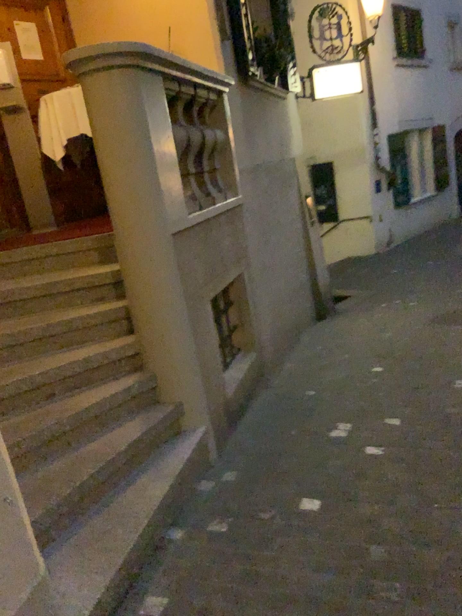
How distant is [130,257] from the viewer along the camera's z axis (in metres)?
2.67

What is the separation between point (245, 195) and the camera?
412 centimetres

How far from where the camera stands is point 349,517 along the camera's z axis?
2.33 metres

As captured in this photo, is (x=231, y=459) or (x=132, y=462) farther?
(x=231, y=459)

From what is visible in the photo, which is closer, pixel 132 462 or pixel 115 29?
pixel 132 462

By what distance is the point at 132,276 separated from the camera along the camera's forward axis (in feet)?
8.89

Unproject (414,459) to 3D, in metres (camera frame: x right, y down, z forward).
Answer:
(1.01, 0.87, 2.81)

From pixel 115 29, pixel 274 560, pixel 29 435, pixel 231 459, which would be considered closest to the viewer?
pixel 274 560

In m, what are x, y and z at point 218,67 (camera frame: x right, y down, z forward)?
(-0.08, -1.79, 3.93)

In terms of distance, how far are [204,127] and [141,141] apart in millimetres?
1080

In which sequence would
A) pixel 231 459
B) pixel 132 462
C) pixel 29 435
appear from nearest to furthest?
1. pixel 29 435
2. pixel 132 462
3. pixel 231 459

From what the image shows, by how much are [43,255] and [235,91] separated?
197 cm

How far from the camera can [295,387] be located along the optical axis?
13.7 ft

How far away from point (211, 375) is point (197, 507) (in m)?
0.77

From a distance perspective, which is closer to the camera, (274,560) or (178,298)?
(274,560)

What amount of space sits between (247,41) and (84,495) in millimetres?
3645

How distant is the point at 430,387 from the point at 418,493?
4.95 feet

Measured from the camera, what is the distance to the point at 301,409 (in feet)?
12.2

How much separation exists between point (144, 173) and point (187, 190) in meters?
0.53

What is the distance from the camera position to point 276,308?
4848 mm

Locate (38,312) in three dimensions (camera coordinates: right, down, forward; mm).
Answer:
(-1090, 66, 2928)

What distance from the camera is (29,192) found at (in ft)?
14.0

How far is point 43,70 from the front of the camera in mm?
4480
